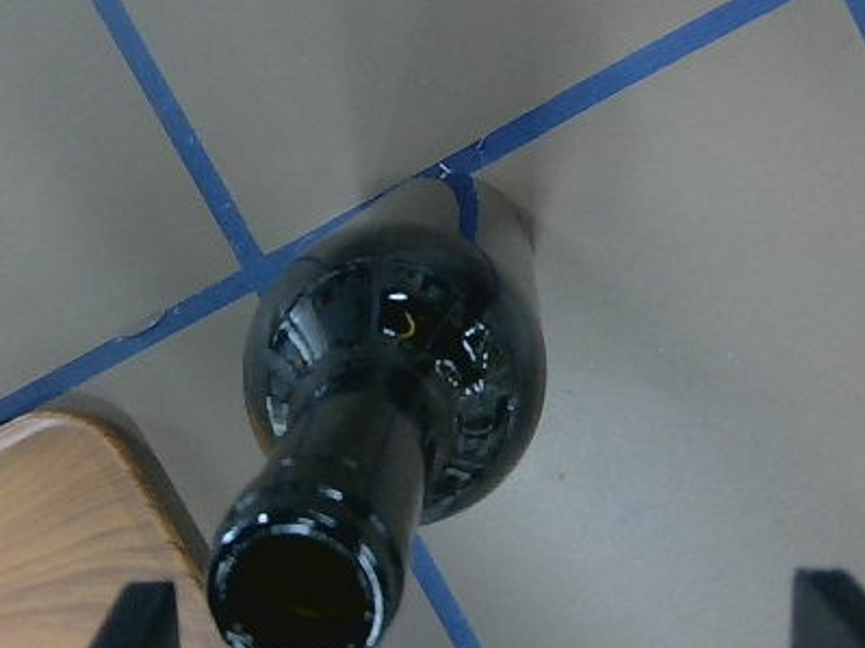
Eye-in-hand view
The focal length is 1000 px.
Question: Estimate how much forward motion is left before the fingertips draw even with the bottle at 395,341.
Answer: 57 mm

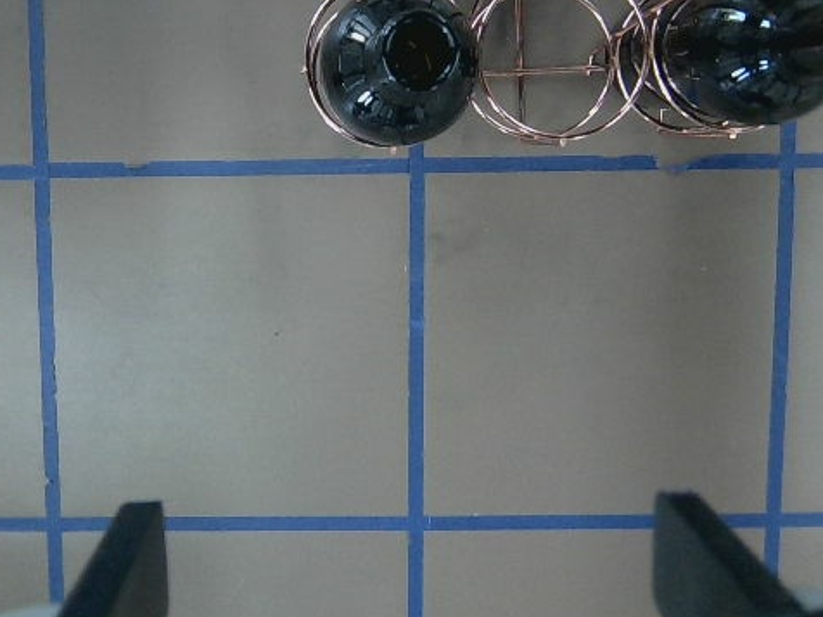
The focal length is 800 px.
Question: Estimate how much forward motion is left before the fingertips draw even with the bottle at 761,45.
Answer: 183 mm

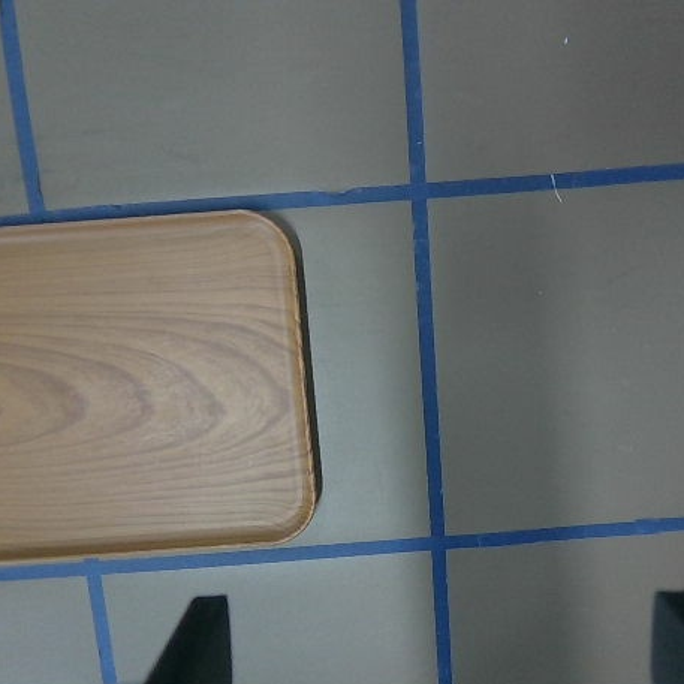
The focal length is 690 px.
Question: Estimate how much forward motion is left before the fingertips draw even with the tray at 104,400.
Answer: 300 mm

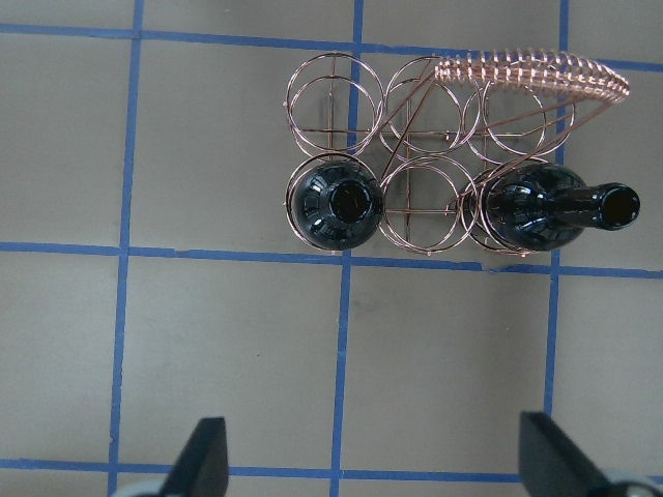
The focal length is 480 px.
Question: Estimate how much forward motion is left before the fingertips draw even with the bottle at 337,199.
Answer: 126 mm

